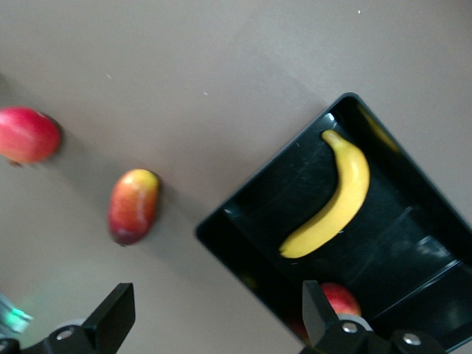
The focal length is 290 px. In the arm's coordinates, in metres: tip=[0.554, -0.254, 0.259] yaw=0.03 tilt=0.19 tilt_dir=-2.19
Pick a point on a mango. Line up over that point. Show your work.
Mango: at (134, 206)
Where the gripper would land: (252, 178)
Offset right in the image: about -0.165 m
Offset up in the image: about -0.030 m
Image right, in the arm's axes = (cos(yaw), sin(yaw)) = (cos(0.03), sin(0.03)) = (1.000, 0.030)
Image up, in the arm's axes = (-sin(yaw), cos(yaw)) = (-0.030, 1.000)
Move = offset right * image right + offset up * image up = -0.165 * (1.000, 0.030) + (-0.030) * (-0.030, 1.000) = (-0.164, -0.035) m
Target = tip + move = (0.554, -0.254) + (-0.164, -0.035) = (0.390, -0.289) m
Length of the move = sqrt((-0.164)^2 + (-0.035)^2) = 0.168 m
Lined up to begin with (within 0.02 m)? 0.168 >= 0.02, so no
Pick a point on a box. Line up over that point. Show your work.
Box: at (413, 244)
Where the gripper would land: (252, 178)
Offset right in the image: about 0.237 m
Offset up in the image: about -0.098 m
Image right, in the arm's axes = (cos(yaw), sin(yaw)) = (cos(0.03), sin(0.03)) = (1.000, 0.030)
Image up, in the arm's axes = (-sin(yaw), cos(yaw)) = (-0.030, 1.000)
Move = offset right * image right + offset up * image up = 0.237 * (1.000, 0.030) + (-0.098) * (-0.030, 1.000) = (0.240, -0.091) m
Target = tip + move = (0.554, -0.254) + (0.240, -0.091) = (0.794, -0.345) m
Length of the move = sqrt(0.240^2 + (-0.091)^2) = 0.257 m
Lined up to begin with (within 0.02 m)? 0.257 >= 0.02, so no
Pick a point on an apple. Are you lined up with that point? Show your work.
Apple: at (341, 299)
Where the gripper would land: (252, 178)
Offset right in the image: about 0.127 m
Offset up in the image: about -0.163 m
Image right, in the arm's axes = (cos(yaw), sin(yaw)) = (cos(0.03), sin(0.03)) = (1.000, 0.030)
Image up, in the arm's axes = (-sin(yaw), cos(yaw)) = (-0.030, 1.000)
Move = offset right * image right + offset up * image up = 0.127 * (1.000, 0.030) + (-0.163) * (-0.030, 1.000) = (0.132, -0.159) m
Target = tip + move = (0.554, -0.254) + (0.132, -0.159) = (0.686, -0.413) m
Length of the move = sqrt(0.132^2 + (-0.159)^2) = 0.207 m
Lined up (within 0.02 m)? 0.207 >= 0.02, so no
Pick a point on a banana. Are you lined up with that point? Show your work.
Banana: at (333, 198)
Where the gripper would land: (252, 178)
Offset right in the image: about 0.116 m
Offset up in the image: about -0.025 m
Image right, in the arm's axes = (cos(yaw), sin(yaw)) = (cos(0.03), sin(0.03)) = (1.000, 0.030)
Image up, in the arm's axes = (-sin(yaw), cos(yaw)) = (-0.030, 1.000)
Move = offset right * image right + offset up * image up = 0.116 * (1.000, 0.030) + (-0.025) * (-0.030, 1.000) = (0.117, -0.022) m
Target = tip + move = (0.554, -0.254) + (0.117, -0.022) = (0.671, -0.276) m
Length of the move = sqrt(0.117^2 + (-0.022)^2) = 0.119 m
Lined up (within 0.02 m)? 0.119 >= 0.02, so no
